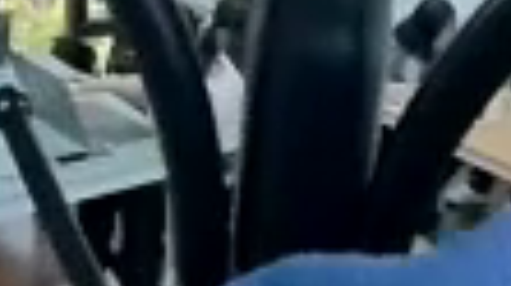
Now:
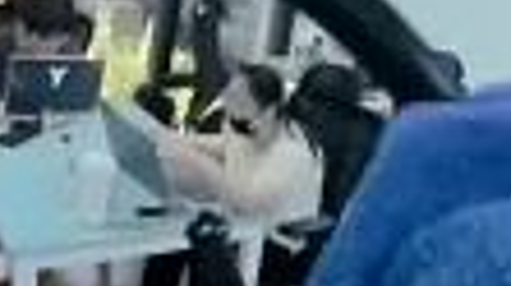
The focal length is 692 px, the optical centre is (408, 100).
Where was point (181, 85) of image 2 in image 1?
[101, 32]
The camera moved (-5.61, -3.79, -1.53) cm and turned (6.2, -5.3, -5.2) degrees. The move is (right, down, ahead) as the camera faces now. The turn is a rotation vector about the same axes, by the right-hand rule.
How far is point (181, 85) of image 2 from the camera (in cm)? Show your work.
Match in image 1: (101, 32)
Lens distortion: too large to triangulate
Depth ≈ 395.3 cm
